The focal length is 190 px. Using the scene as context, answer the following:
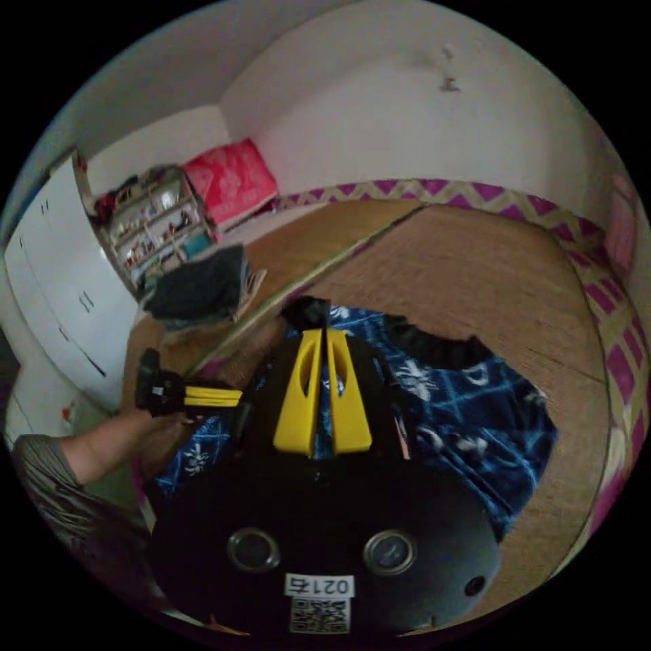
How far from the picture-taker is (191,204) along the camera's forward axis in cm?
194.9

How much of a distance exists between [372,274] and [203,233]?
2.80 meters

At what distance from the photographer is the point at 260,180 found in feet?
6.93

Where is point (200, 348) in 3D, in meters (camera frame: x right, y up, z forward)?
(-0.463, -0.065, 0.611)

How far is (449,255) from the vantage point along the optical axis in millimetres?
644

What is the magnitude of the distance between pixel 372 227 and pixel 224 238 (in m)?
2.11

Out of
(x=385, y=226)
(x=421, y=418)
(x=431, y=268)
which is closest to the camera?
(x=421, y=418)

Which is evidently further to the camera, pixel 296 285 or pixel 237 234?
pixel 237 234

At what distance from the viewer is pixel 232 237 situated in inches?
77.55

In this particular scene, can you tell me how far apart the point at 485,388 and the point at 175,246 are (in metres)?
3.27

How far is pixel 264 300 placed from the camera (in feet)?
2.35

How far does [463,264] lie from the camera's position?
587 millimetres

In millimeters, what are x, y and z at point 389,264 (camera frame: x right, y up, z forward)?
(237, 255, 685)

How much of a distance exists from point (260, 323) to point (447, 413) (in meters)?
0.59

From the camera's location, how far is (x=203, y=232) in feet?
7.36

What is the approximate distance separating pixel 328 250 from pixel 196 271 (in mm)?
601

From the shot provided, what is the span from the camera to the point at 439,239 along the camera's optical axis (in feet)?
2.48

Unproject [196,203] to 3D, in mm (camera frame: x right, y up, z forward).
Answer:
(-1811, 1766, 1952)

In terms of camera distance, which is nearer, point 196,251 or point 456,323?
point 456,323

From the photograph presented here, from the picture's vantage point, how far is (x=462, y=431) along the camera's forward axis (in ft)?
0.86

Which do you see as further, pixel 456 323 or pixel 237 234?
pixel 237 234

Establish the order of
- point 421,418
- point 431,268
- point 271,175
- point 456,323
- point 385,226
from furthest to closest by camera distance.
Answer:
point 271,175, point 385,226, point 431,268, point 456,323, point 421,418

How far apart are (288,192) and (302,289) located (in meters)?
2.38
